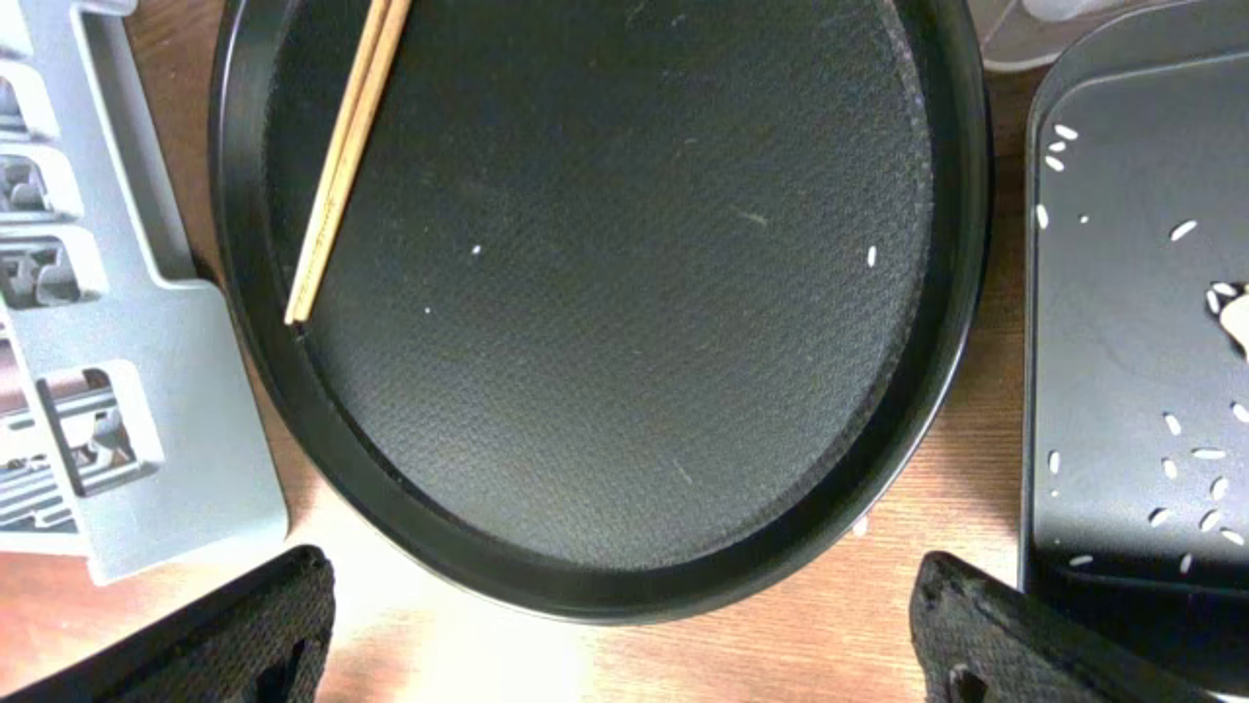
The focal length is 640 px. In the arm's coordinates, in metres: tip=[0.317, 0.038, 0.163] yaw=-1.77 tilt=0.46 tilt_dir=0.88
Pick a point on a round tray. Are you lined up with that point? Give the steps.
Round tray: at (586, 586)
Where the gripper would land: (795, 354)
Offset right in the image ≈ -0.090 m
Offset up in the image ≈ -0.124 m
Image right, in the arm's axes = (cos(yaw), sin(yaw)) = (cos(-1.77), sin(-1.77)) = (-0.198, -0.980)
Image up, in the arm's axes = (-sin(yaw), cos(yaw)) = (0.980, -0.198)
Move = offset right × image right + offset up × image up = -0.090 × (-0.198, -0.980) + (-0.124) × (0.980, -0.198) = (-0.104, 0.113) m
New position = tip + move = (0.317, 0.038) + (-0.104, 0.113) = (0.213, 0.151) m
Length of the move = √((-0.104)² + 0.113²) = 0.154 m
Lined up (within 0.02 m)? 0.154 ≥ 0.02, so no
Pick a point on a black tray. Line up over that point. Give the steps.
Black tray: at (1132, 293)
Where the gripper would land: (795, 354)
Offset right in the image ≈ 0.105 m
Offset up in the image ≈ 0.029 m
Image right, in the arm's axes = (cos(yaw), sin(yaw)) = (cos(-1.77), sin(-1.77)) = (-0.198, -0.980)
Image up, in the arm's axes = (-sin(yaw), cos(yaw)) = (0.980, -0.198)
Move = offset right × image right + offset up × image up = 0.105 × (-0.198, -0.980) + 0.029 × (0.980, -0.198) = (0.008, -0.109) m
New position = tip + move = (0.317, 0.038) + (0.008, -0.109) = (0.325, -0.071) m
Length of the move = √(0.008² + (-0.109)²) = 0.109 m
Lined up already (within 0.02 m)? 0.109 ≥ 0.02, so no
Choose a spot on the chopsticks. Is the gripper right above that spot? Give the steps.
Chopsticks: at (348, 157)
Where the gripper would land: (795, 354)
Offset right in the image ≈ -0.220 m
Offset up in the image ≈ 0.079 m
Image right, in the arm's axes = (cos(yaw), sin(yaw)) = (cos(-1.77), sin(-1.77)) = (-0.198, -0.980)
Image up, in the arm's axes = (-sin(yaw), cos(yaw)) = (0.980, -0.198)
Move = offset right × image right + offset up × image up = -0.220 × (-0.198, -0.980) + 0.079 × (0.980, -0.198) = (0.121, 0.200) m
New position = tip + move = (0.317, 0.038) + (0.121, 0.200) = (0.438, 0.238) m
Length of the move = √(0.121² + 0.200²) = 0.234 m
Lined up (within 0.02 m)? 0.234 ≥ 0.02, so no
